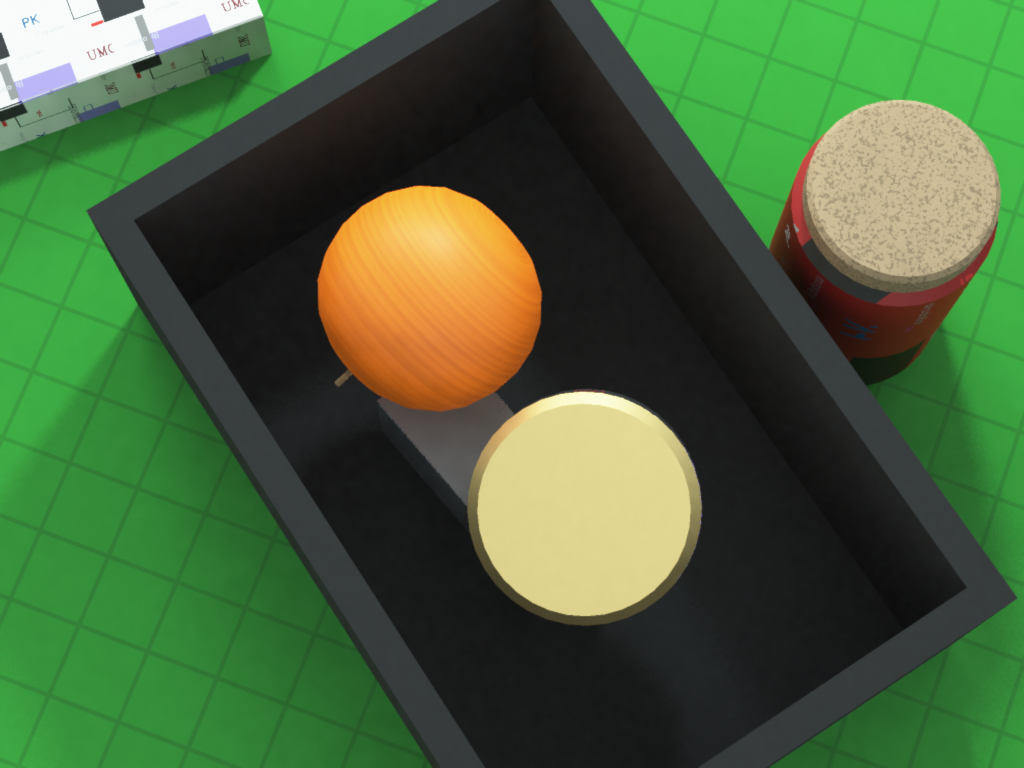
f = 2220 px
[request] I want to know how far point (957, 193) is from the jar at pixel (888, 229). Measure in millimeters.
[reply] The straight-line distance between point (957, 193) and the jar at pixel (888, 229) is 29 mm.
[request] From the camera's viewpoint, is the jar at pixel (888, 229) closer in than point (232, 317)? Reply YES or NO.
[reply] YES
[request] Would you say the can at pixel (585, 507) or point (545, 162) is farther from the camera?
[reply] Between the can at pixel (585, 507) and point (545, 162), the object deeper in the scene is point (545, 162).
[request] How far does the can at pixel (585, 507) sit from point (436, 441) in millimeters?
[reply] Point (436, 441) and the can at pixel (585, 507) sit about 79 mm from each other.
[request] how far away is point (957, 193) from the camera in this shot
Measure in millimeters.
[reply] From the lens, point (957, 193) is about 789 mm away.
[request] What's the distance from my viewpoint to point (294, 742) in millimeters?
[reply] The picture puts point (294, 742) at a depth of 880 mm.
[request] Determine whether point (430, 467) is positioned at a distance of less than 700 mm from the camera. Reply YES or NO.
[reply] NO
